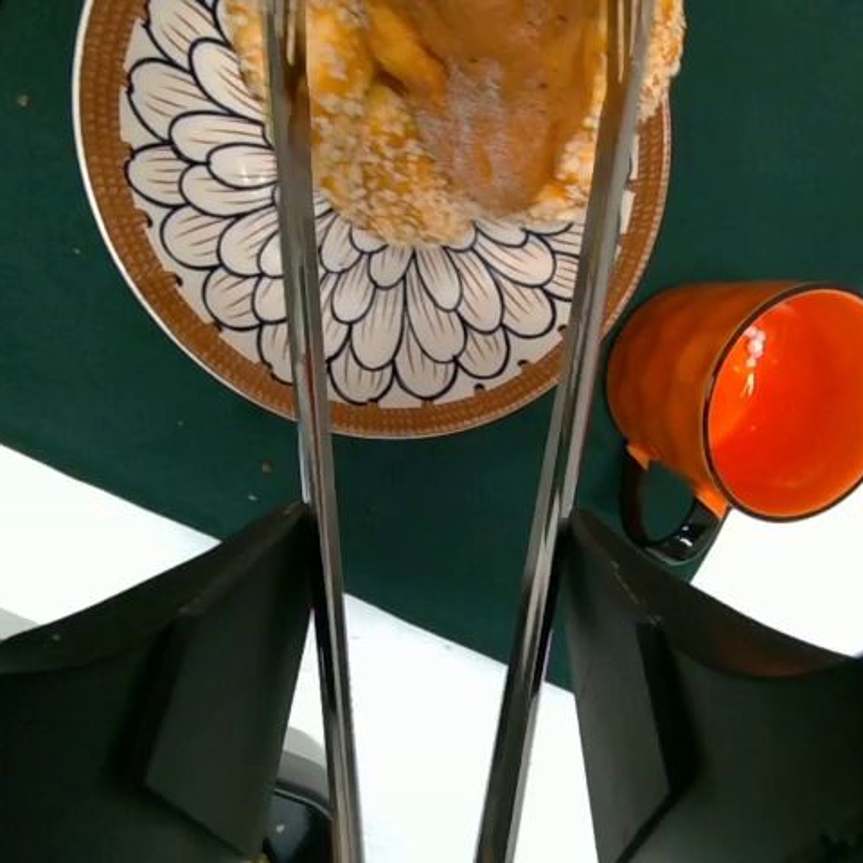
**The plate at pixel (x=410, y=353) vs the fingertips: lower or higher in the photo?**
Higher.

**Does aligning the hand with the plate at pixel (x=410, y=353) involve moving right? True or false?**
False.

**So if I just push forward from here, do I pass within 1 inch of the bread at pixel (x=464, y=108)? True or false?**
False.

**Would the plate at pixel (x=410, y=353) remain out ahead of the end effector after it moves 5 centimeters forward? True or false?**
True.

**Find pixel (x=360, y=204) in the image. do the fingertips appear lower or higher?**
Lower.

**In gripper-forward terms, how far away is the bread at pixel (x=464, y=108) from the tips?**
8.5 centimeters.

